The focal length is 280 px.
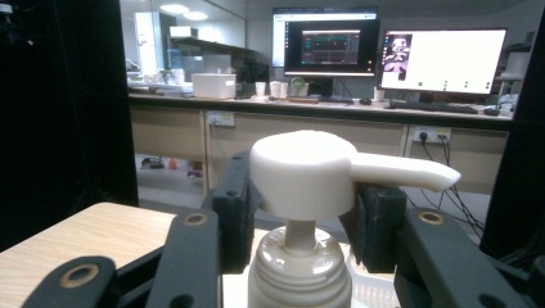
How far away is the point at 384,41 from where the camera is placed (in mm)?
1689

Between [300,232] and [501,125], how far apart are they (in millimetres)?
1218

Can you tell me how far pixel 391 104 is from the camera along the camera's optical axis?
1.64 m

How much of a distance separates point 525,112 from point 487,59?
0.72m

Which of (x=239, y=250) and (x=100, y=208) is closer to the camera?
(x=239, y=250)

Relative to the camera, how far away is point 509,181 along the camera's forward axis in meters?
1.10

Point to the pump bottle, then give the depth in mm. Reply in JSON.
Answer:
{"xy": [302, 193], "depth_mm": 79}

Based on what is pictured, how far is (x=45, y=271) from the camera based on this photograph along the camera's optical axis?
43.7cm

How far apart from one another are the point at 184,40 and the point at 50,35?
4325mm

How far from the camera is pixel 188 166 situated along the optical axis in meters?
2.60

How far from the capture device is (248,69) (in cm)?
488.9

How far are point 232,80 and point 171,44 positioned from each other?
161.83 inches

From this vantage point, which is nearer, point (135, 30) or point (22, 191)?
point (22, 191)

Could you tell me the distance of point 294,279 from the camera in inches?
3.27

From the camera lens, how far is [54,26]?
3.829ft

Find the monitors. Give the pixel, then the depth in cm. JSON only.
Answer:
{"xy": [386, 54], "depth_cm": 170.5}

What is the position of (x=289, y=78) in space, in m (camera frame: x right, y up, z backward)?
(0.131, 0.546, -1.993)

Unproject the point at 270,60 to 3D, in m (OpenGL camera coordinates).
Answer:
(-0.016, 1.565, -4.621)

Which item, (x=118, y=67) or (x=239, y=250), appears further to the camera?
(x=118, y=67)
